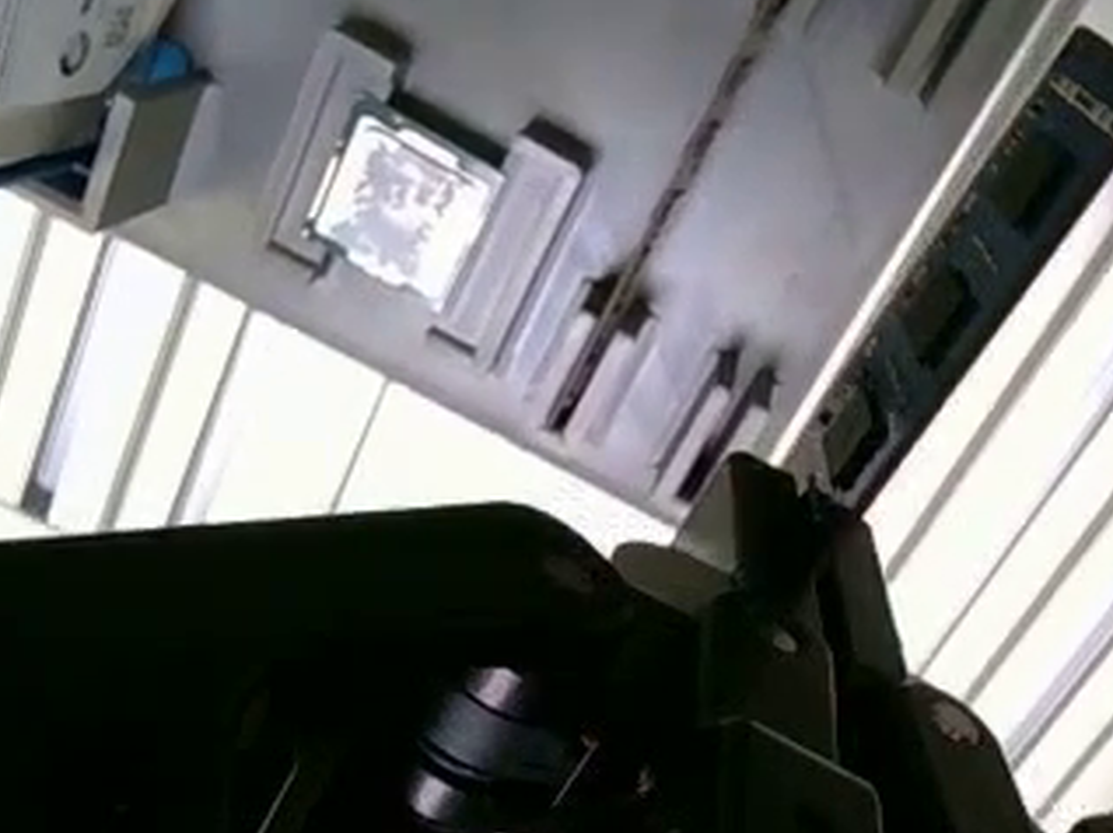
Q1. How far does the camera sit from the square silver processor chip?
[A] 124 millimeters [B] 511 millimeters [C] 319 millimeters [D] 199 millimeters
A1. [C]

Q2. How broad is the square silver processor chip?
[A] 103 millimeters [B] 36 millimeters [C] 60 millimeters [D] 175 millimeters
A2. [B]

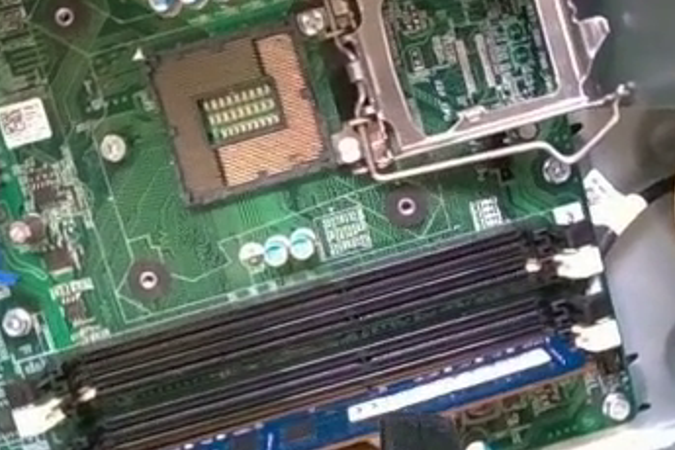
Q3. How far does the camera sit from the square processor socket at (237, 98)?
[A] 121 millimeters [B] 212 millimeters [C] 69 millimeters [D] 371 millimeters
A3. [B]

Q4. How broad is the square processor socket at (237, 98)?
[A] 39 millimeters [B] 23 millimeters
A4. [A]

